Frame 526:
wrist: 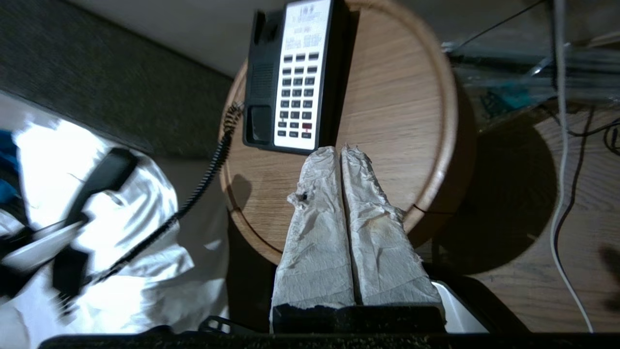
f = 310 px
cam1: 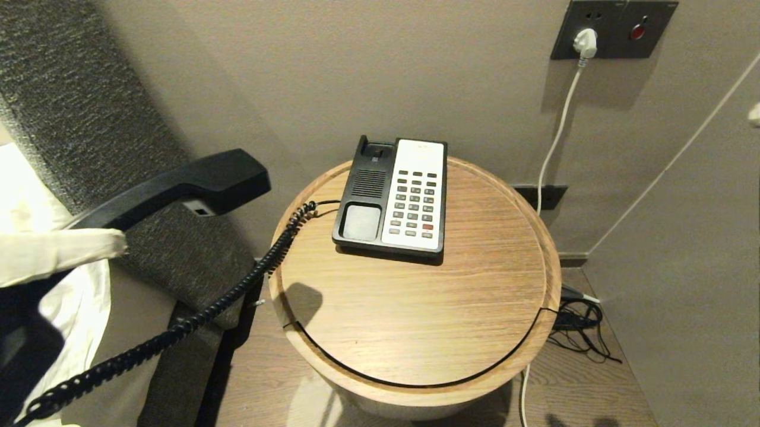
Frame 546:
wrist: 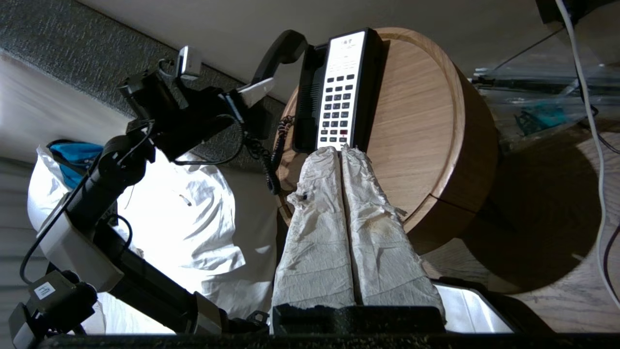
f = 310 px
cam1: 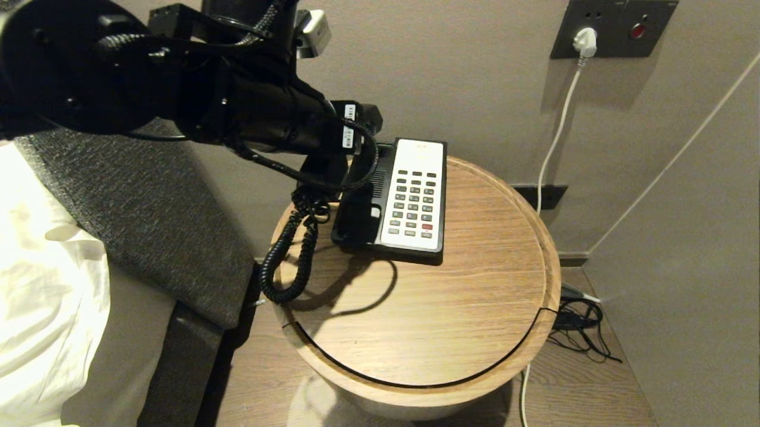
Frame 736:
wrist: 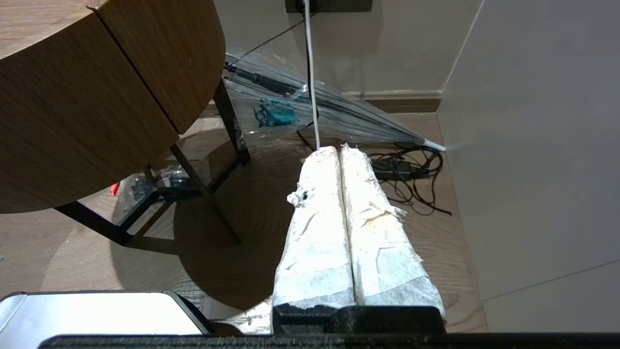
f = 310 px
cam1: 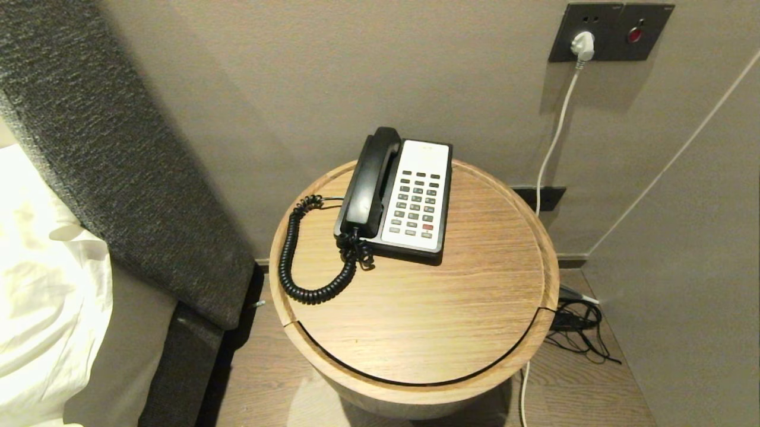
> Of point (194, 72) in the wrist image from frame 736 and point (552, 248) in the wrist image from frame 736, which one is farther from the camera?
Point (552, 248) in the wrist image from frame 736
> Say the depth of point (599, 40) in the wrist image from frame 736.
Roughly 370 mm
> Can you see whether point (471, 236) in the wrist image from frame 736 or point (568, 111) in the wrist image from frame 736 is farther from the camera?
Point (471, 236) in the wrist image from frame 736
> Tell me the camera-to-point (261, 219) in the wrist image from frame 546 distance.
Roughly 985 mm
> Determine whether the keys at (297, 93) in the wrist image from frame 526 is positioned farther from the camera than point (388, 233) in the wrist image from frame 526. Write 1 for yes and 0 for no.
1
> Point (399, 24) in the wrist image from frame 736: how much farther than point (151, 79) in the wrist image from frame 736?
Roughly 394 mm
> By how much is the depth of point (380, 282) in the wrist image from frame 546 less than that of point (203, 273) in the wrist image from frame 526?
770 mm
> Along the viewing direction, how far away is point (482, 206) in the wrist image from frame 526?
Roughly 848 mm
